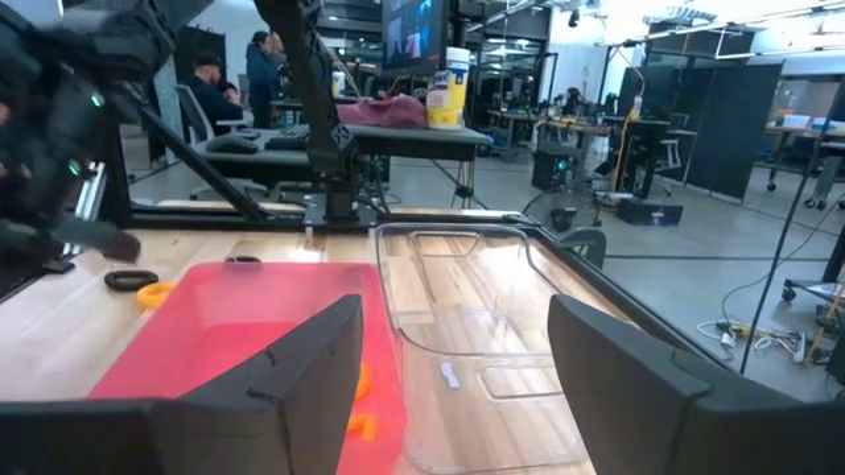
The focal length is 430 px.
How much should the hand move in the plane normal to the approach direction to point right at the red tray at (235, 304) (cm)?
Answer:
left 20.2 centimetres, down 16.3 centimetres
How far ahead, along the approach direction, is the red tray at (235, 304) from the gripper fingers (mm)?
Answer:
296 millimetres
